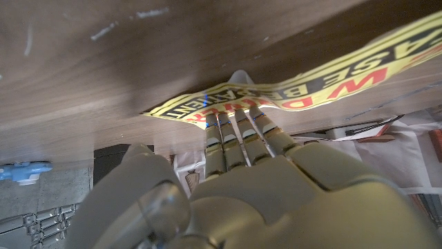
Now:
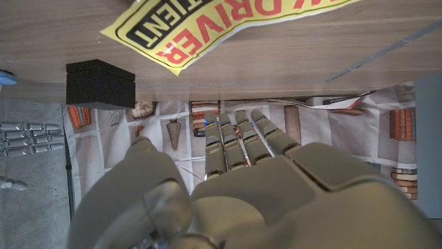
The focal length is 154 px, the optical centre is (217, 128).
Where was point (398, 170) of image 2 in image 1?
out of view
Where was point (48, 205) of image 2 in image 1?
out of view
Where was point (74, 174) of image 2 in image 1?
hidden
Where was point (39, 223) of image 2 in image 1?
out of view
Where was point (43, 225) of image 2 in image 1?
out of view
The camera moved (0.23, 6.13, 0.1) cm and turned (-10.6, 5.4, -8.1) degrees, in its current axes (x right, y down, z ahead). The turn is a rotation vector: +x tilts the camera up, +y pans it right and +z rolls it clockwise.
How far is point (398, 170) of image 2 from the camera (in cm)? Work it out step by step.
In image 1: out of view, so can't triangulate
Depth ≈ 56.8 cm
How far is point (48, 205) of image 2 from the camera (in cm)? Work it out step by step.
In image 1: out of view, so can't triangulate
Depth ≈ 82.1 cm
